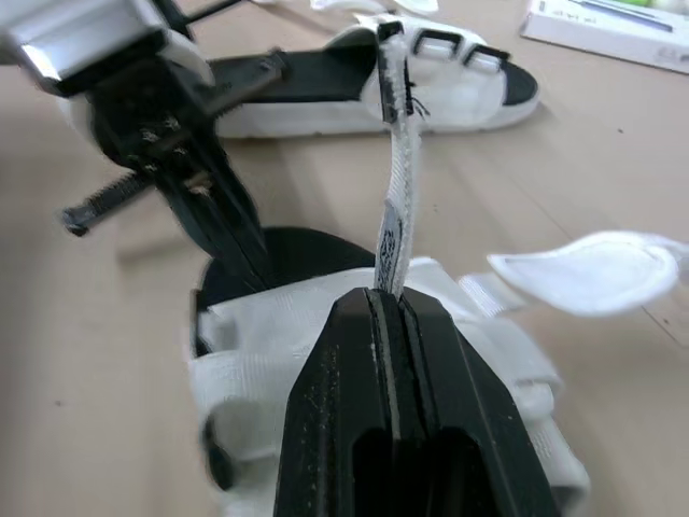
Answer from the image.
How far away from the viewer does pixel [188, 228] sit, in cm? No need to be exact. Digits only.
17
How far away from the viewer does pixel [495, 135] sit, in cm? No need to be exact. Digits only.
32
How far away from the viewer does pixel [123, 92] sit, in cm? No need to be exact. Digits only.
15
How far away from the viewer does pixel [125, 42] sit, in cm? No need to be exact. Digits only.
13
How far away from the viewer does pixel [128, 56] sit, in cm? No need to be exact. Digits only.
14
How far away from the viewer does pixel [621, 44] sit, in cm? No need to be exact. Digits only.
43
